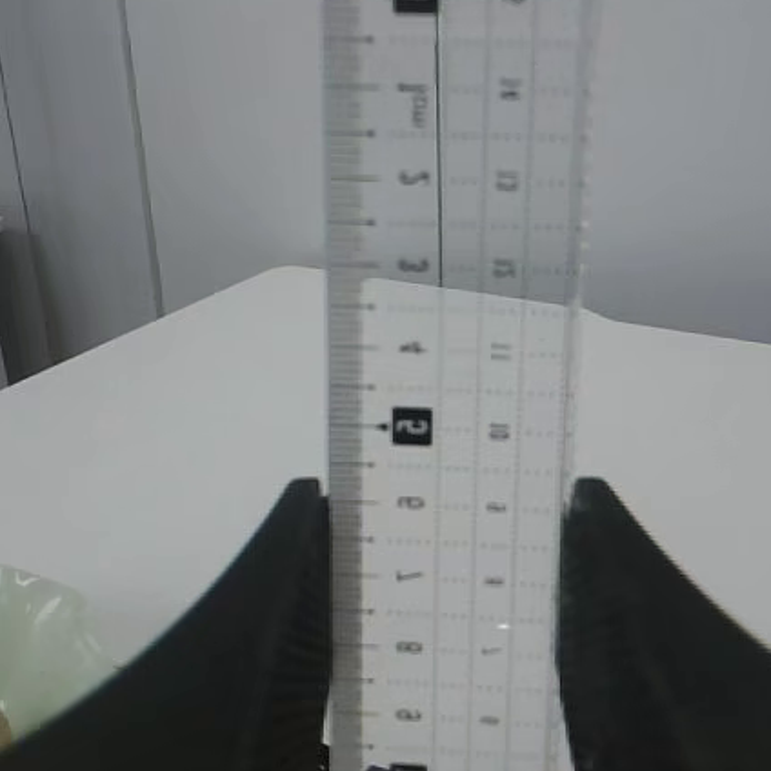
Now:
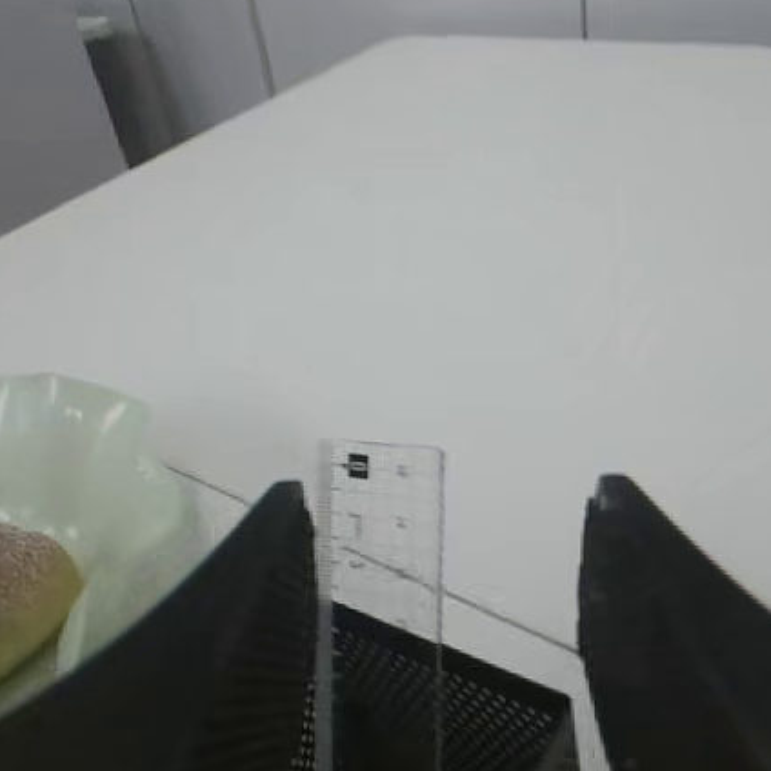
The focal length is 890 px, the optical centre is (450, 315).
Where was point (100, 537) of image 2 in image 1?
[31, 706]
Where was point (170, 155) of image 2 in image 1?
[71, 362]
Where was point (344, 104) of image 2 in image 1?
[235, 326]
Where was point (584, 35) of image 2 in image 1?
[440, 282]
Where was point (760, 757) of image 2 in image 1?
on the gripper
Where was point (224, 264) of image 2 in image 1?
[126, 468]
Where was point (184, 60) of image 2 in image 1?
[72, 261]
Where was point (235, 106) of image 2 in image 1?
[117, 306]
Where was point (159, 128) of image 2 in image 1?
[34, 318]
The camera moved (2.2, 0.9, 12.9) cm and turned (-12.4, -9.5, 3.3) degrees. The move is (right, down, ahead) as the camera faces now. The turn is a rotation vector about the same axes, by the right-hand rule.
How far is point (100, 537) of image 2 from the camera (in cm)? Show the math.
Same point in image 1: (31, 706)
Lens distortion: small
With the camera's turn undone = (31, 706) rotated by (12.4, 9.5, -3.3) degrees = (236, 494)
Parallax in x = 236 − 100 = 136 px
Pixels from centre = 236 − 450 = -214 px
Depth = (focal length × move right − pixels from centre × move ahead) / parallax = (890 × 2.2 − (-214) × 12.9) / 136 = (1958 − (-2760.6)) / 136 = 4718.6 / 136 = 34.7 cm
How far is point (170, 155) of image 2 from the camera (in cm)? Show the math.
Same point in image 1: (71, 362)
Lens distortion: small
With the camera's turn undone = (71, 362) rotated by (12.4, 9.5, -3.3) degrees = (231, 187)
Parallax in x = 231 − 170 = 61 px
Pixels from centre = 231 − 450 = -219 px
Depth = (focal length × move right − pixels from centre × move ahead) / parallax = (890 × 2.2 − (-219) × 12.9) / 61 = (1958 − (-2825.1)) / 61 = 4783.1 / 61 = 78.4 cm
